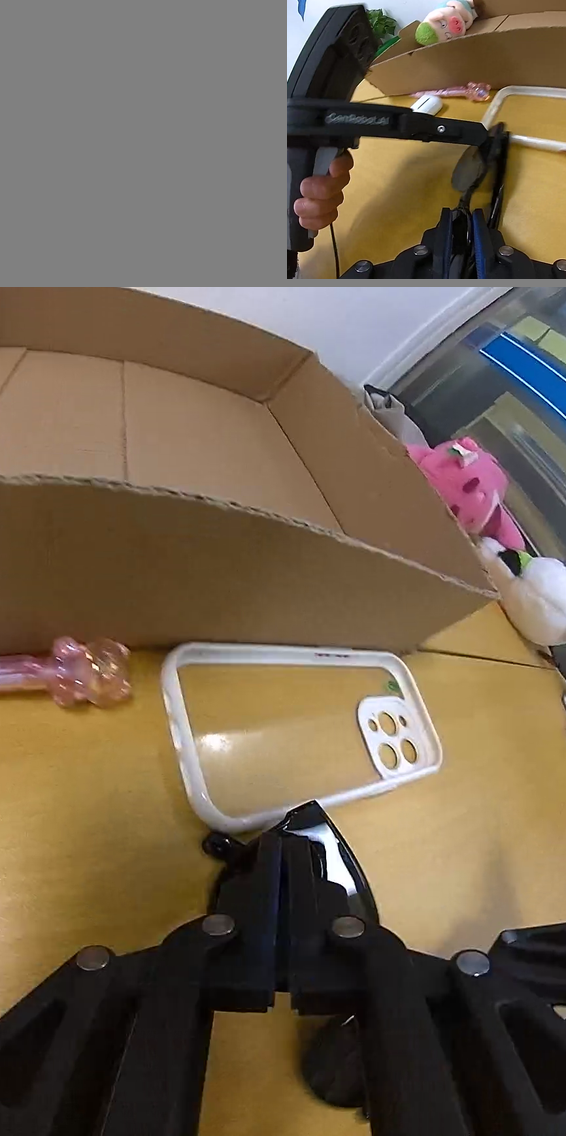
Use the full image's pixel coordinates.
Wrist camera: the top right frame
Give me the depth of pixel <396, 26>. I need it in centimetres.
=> About 121 centimetres.
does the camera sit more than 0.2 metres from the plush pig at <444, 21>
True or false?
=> True
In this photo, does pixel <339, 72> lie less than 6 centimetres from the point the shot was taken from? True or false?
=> False
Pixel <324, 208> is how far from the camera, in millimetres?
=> Looks like 132 millimetres.
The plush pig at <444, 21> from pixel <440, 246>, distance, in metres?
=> Close to 0.41 metres.
